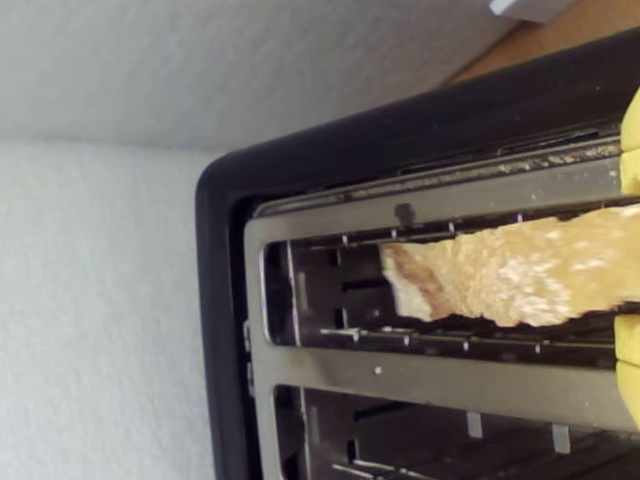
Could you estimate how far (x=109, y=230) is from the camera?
497 millimetres

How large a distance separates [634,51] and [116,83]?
32.9 centimetres

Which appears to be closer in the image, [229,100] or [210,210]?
[210,210]

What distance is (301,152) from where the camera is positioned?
35.2 cm

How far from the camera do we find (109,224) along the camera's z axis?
498 mm

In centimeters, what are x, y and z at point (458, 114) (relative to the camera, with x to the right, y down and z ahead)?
(5.3, -4.8, 28.3)

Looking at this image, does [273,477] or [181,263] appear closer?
[273,477]

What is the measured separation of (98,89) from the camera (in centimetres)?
46.2

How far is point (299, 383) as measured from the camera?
0.35 meters

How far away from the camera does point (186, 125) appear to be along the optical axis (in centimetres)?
54.0

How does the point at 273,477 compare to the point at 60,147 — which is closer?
the point at 273,477

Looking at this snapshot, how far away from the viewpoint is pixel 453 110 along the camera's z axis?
28.5 centimetres

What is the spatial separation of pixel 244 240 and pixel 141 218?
0.15 m

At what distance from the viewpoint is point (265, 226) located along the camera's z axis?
378 mm

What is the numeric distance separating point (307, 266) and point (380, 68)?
0.26 metres

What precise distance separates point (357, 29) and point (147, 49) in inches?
5.98

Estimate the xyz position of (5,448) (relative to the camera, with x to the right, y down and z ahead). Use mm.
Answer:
(-186, 123, 399)

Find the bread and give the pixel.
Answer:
[557, 269]
